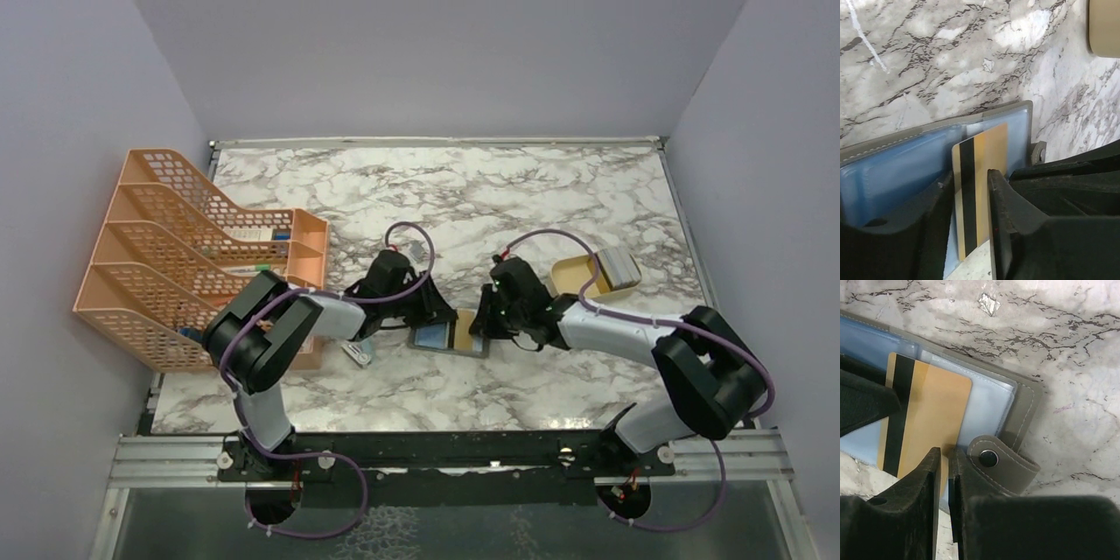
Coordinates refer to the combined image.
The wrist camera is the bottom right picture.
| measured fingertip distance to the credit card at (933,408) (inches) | 1.1 |
